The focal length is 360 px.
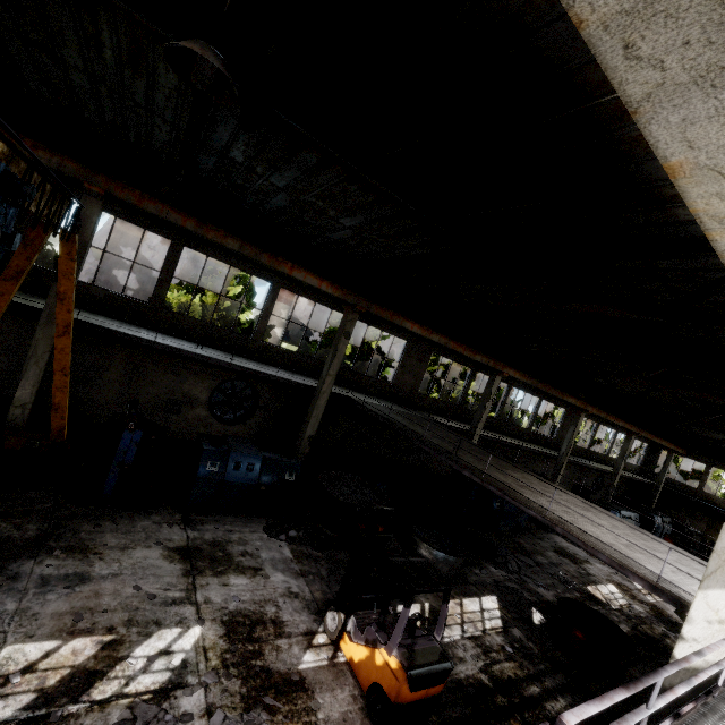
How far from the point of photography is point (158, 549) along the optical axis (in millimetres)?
8594

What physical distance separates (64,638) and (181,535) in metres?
3.50

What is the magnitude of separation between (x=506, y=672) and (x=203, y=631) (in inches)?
284

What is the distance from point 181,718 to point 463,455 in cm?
909

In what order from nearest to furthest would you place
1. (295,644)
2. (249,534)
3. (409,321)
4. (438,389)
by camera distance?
1. (295,644)
2. (249,534)
3. (409,321)
4. (438,389)

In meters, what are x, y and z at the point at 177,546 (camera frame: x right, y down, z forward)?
(-4.57, 4.54, 8.94)

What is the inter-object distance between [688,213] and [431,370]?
26.6 m

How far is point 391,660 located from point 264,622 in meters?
2.86

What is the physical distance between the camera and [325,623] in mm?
8062

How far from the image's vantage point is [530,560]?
53.1 ft

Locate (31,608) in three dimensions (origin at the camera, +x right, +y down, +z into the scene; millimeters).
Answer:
(-5652, 4203, 6184)

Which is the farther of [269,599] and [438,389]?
[438,389]

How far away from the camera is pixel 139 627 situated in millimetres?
6570

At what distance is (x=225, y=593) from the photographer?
317 inches

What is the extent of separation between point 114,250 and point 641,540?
80.9 metres

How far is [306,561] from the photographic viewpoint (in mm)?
10234

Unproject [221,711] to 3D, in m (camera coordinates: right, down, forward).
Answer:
(-2.21, 5.47, 5.68)

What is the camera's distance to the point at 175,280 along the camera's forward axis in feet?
223

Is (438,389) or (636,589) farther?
(438,389)

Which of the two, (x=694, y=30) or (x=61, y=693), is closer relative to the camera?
(x=694, y=30)

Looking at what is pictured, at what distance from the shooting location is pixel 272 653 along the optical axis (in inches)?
277

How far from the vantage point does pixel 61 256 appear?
8867 mm

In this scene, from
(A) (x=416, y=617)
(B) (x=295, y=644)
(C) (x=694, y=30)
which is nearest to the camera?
(C) (x=694, y=30)
